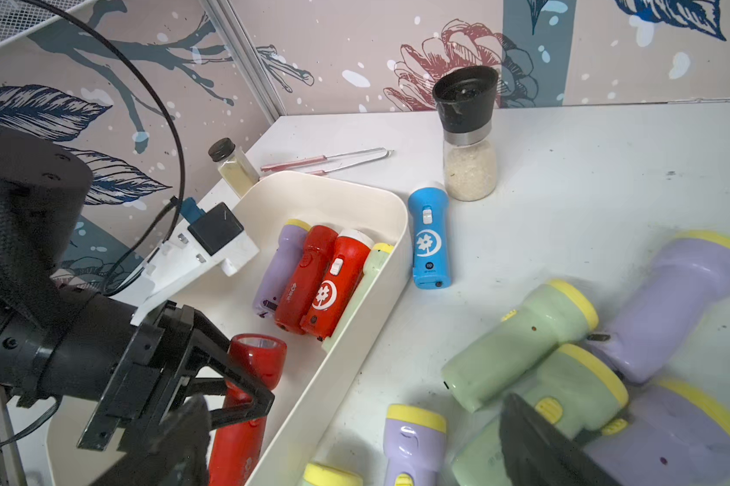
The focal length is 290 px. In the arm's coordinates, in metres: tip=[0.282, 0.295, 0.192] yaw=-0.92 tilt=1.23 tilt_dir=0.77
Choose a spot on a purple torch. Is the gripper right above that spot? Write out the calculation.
Purple torch: at (295, 230)
Spot straight below the gripper: (424, 474)
Error right in the image ≈ -0.127 m
Error up in the image ≈ 0.239 m
Image right, in the arm's axes = (cos(yaw), sin(yaw)) = (cos(-0.92), sin(-0.92)) = (0.606, -0.796)
Image up, in the arm's axes = (-sin(yaw), cos(yaw)) = (0.796, 0.606)
Move = error right × image right + error up × image up = -0.127 × (0.606, -0.796) + 0.239 × (0.796, 0.606) = (0.113, 0.246) m
New position = tip + move = (0.282, 0.295) + (0.113, 0.246) = (0.395, 0.541) m
Distance to move = √(0.113² + 0.246²) = 0.271 m
Lined up (within 0.02 m)? 0.271 ≥ 0.02, so no
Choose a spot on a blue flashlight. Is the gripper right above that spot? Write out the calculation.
Blue flashlight: at (427, 199)
Spot straight below the gripper: (424, 474)
Error right in the image ≈ 0.042 m
Error up in the image ≈ 0.235 m
Image right, in the arm's axes = (cos(yaw), sin(yaw)) = (cos(-0.92), sin(-0.92)) = (0.606, -0.796)
Image up, in the arm's axes = (-sin(yaw), cos(yaw)) = (0.796, 0.606)
Move = error right × image right + error up × image up = 0.042 × (0.606, -0.796) + 0.235 × (0.796, 0.606) = (0.213, 0.109) m
New position = tip + move = (0.282, 0.295) + (0.213, 0.109) = (0.495, 0.404) m
Distance to move = √(0.213² + 0.109²) = 0.239 m
Lined up (within 0.02 m)? 0.239 ≥ 0.02, so no
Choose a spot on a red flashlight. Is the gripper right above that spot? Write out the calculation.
Red flashlight: at (318, 248)
Spot straight below the gripper: (424, 474)
Error right in the image ≈ -0.093 m
Error up in the image ≈ 0.203 m
Image right, in the arm's axes = (cos(yaw), sin(yaw)) = (cos(-0.92), sin(-0.92)) = (0.606, -0.796)
Image up, in the arm's axes = (-sin(yaw), cos(yaw)) = (0.796, 0.606)
Move = error right × image right + error up × image up = -0.093 × (0.606, -0.796) + 0.203 × (0.796, 0.606) = (0.105, 0.197) m
New position = tip + move = (0.282, 0.295) + (0.105, 0.197) = (0.387, 0.492) m
Distance to move = √(0.105² + 0.197²) = 0.223 m
Lined up (within 0.02 m)? 0.223 ≥ 0.02, so no
